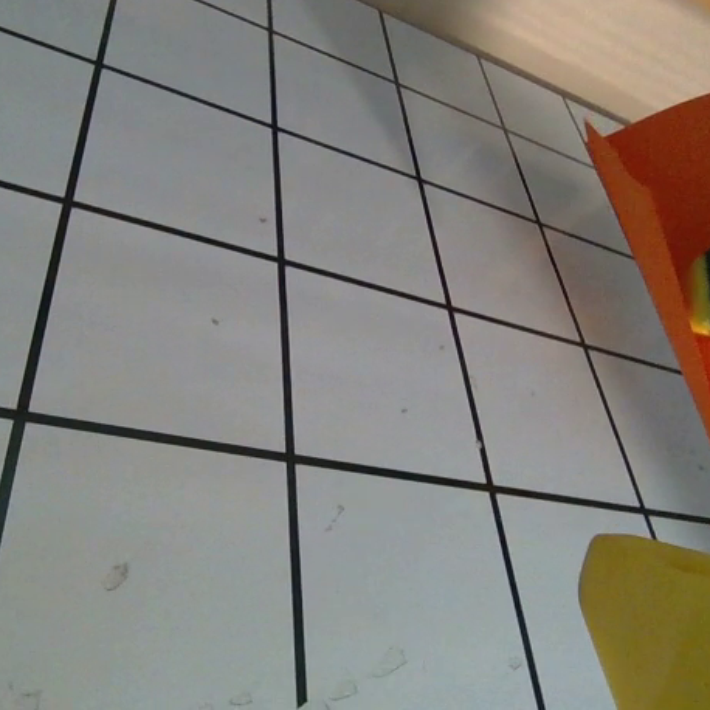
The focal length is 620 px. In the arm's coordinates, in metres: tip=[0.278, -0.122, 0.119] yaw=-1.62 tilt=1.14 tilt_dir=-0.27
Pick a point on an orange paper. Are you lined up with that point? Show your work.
Orange paper: pixel (672, 166)
Spot straight below the gripper: (108, 665)
Error right in the image ≈ 0.229 m
Error up in the image ≈ 0.230 m
Image right, in the arm's axes = (cos(yaw), sin(yaw)) = (cos(-1.62), sin(-1.62)) = (-0.049, -0.999)
Image up, in the arm's axes = (-sin(yaw), cos(yaw)) = (0.999, -0.049)
Move = error right × image right + error up × image up = 0.229 × (-0.049, -0.999) + 0.230 × (0.999, -0.049) = (0.219, -0.240) m
Target = tip + move = (0.278, -0.122) + (0.219, -0.240) = (0.497, -0.362) m
Distance to move = √(0.219² + (-0.240)²) = 0.325 m
Lined up (within 0.02 m)? 0.325 ≥ 0.02, so no
